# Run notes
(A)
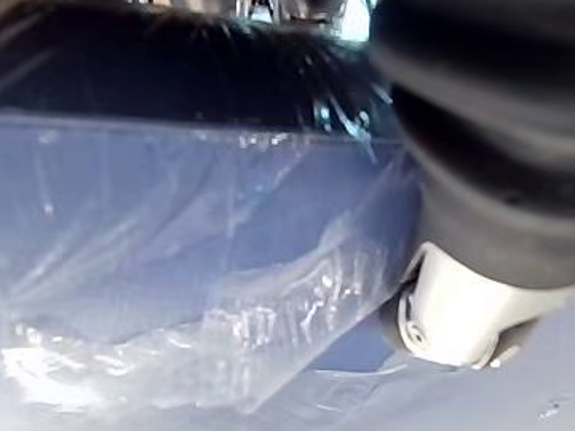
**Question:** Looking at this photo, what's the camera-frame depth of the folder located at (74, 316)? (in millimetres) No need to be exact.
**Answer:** 79

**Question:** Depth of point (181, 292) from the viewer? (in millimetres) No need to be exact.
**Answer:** 82

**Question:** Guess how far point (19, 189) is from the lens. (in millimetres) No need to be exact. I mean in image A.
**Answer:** 65

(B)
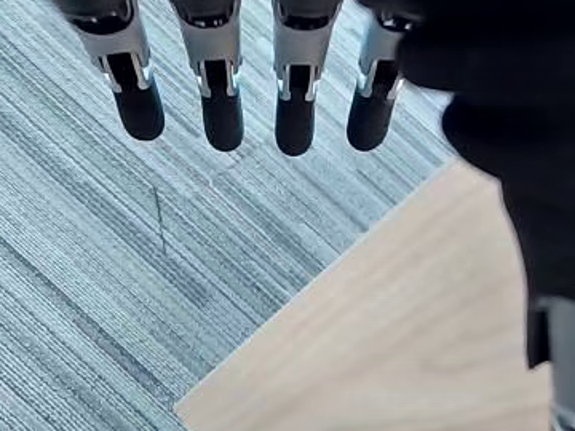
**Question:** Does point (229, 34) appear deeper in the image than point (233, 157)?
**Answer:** nope

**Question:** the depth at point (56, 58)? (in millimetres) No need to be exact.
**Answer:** 729

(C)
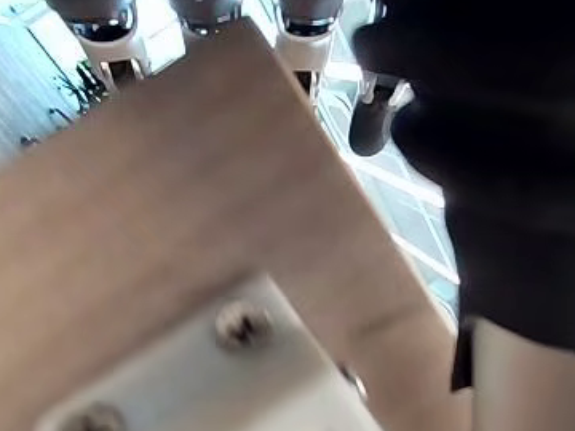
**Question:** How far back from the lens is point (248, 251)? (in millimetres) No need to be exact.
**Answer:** 86

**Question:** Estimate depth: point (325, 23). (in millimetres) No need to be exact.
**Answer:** 133

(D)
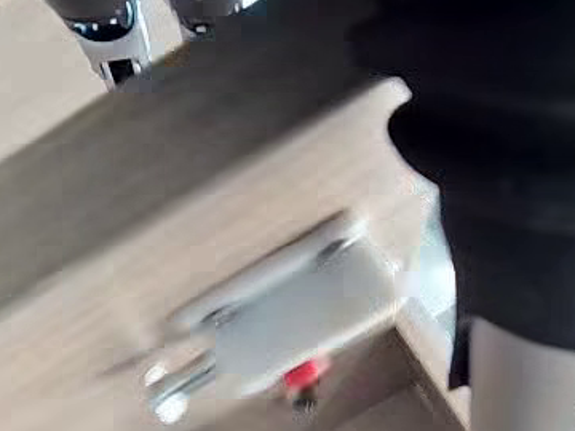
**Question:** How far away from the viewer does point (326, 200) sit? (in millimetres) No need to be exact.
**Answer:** 133

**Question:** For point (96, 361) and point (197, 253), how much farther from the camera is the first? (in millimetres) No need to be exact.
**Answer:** 35

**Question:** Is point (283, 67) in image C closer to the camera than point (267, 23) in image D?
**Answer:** yep

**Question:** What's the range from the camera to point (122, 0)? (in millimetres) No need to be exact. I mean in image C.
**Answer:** 104

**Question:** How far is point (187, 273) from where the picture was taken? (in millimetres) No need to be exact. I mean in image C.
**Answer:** 86

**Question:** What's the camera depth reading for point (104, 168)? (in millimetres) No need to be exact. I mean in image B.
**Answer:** 660

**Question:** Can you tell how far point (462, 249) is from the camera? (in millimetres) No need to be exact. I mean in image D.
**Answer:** 63

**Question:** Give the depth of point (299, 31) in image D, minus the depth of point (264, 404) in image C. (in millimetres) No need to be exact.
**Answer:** 36

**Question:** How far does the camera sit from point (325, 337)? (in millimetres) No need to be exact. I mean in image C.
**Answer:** 90

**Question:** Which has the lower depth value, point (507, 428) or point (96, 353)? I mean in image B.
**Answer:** point (507, 428)

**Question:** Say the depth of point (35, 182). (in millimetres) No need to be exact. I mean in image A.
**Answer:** 65

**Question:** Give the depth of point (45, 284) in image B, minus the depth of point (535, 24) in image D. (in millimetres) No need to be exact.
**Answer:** 494

